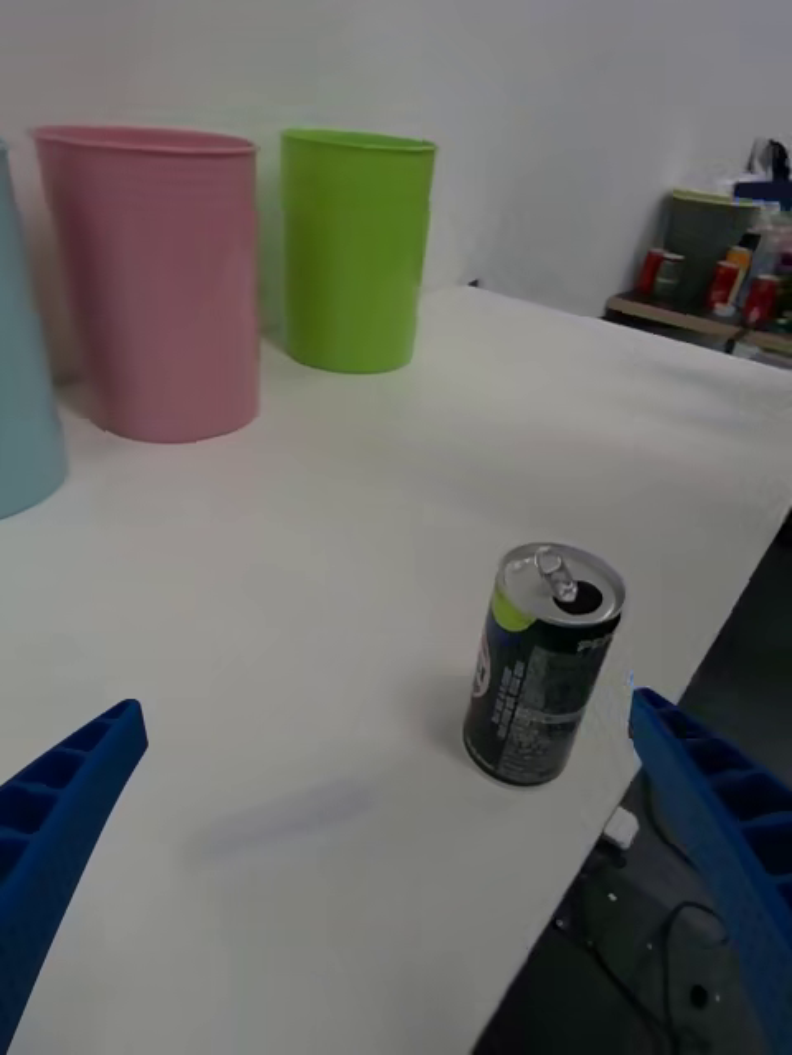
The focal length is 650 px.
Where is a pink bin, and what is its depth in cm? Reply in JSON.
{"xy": [155, 279], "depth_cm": 48.0}
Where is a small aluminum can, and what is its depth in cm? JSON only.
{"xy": [543, 666], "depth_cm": 25.5}
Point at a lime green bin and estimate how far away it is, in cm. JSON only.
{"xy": [348, 248], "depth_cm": 64.7}
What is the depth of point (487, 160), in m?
0.975
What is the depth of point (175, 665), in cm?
34.8
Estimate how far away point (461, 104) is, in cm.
88.0
